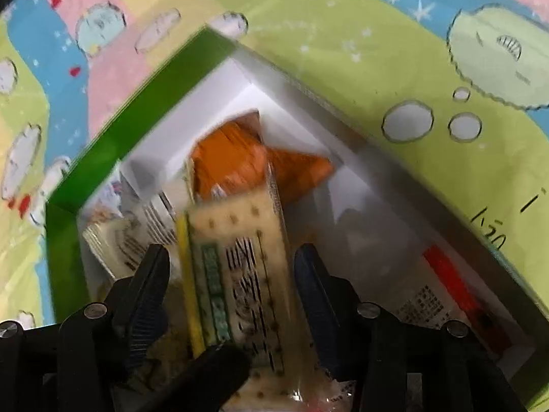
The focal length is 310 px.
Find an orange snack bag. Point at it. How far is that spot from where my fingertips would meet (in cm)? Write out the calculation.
Where the fingertips would meet: pixel (236, 256), depth ~ 12.9 cm
Orange snack bag: pixel (231, 158), depth ~ 15.8 cm
Forward = object depth - fingertip depth = 15.8 - 12.9 = 2.9 cm
Right of the fingertips ~ -0.2 cm
Down from the fingertips ~ -4.2 cm
Total distance = sqrt(forward**2 + right**2 + down**2) = sqrt(2.9**2 + (-0.2)**2 + (-4.2)**2) = 5.1 cm
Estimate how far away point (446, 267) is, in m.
0.118
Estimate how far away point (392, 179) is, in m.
0.120
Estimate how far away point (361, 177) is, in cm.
16.9
